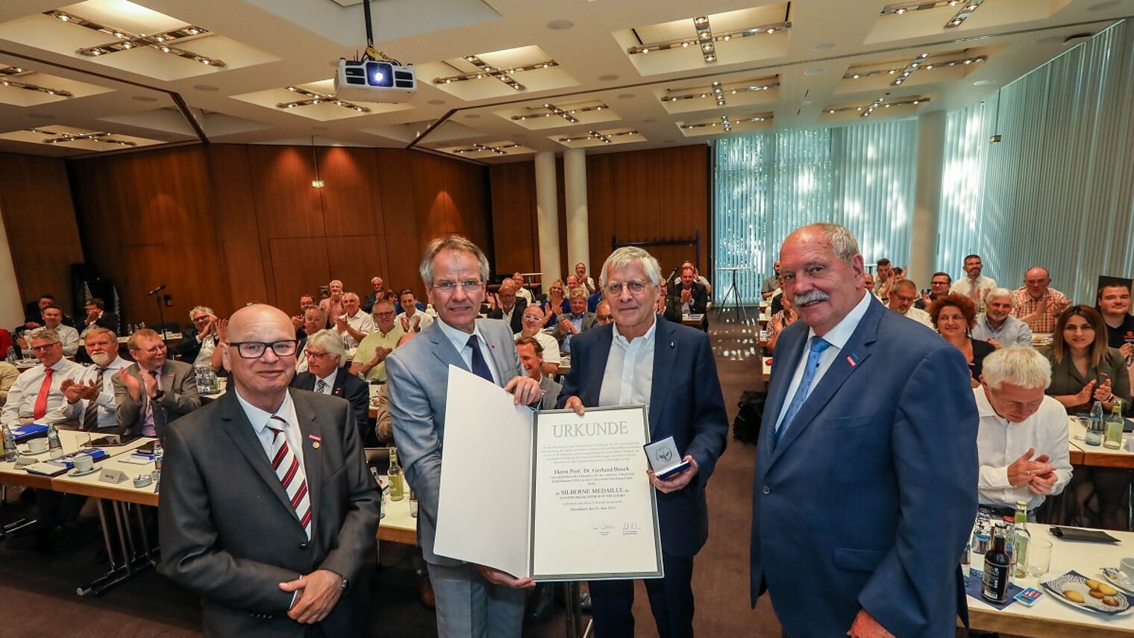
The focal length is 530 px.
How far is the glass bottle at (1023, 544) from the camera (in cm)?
208.0
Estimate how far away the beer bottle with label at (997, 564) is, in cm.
189.4
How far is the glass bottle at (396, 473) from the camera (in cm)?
291.8
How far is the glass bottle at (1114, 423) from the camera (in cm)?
324.2
